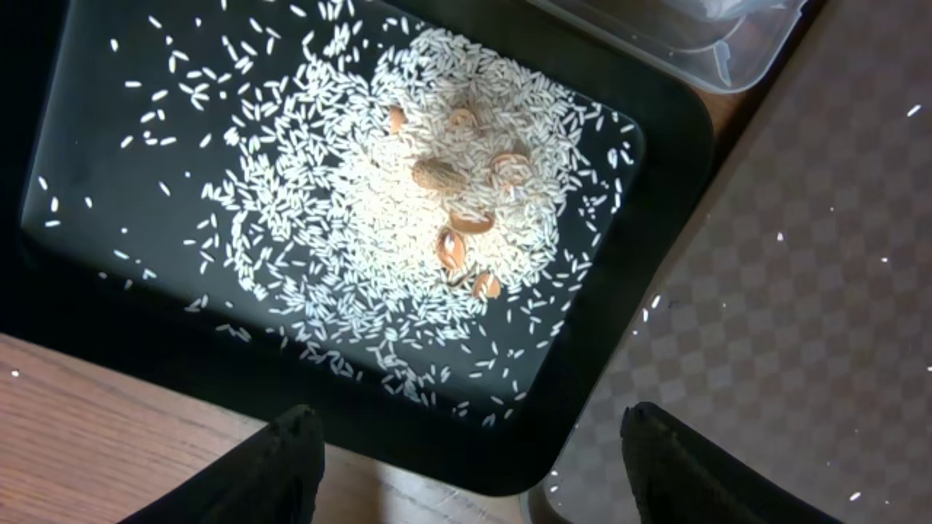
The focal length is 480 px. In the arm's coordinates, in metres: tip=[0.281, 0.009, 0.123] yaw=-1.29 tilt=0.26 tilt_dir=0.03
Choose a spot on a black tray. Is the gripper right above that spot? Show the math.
Black tray: at (63, 315)
Where the gripper would land: (449, 280)
Gap right in the image: about -0.161 m
Gap up in the image: about -0.010 m
Image right, in the arm's axes = (cos(yaw), sin(yaw)) = (cos(-1.29), sin(-1.29)) = (0.277, -0.961)
Image up, in the arm's axes = (-sin(yaw), cos(yaw)) = (0.961, 0.277)
Move = gap right * image right + gap up * image up = -0.161 * (0.277, -0.961) + (-0.010) * (0.961, 0.277) = (-0.054, 0.152) m
Goal = tip + move = (0.281, 0.009) + (-0.054, 0.152) = (0.227, 0.161) m
Distance to move = sqrt((-0.054)^2 + 0.152^2) = 0.161 m
Lined up (within 0.02 m)? 0.161 >= 0.02, so no
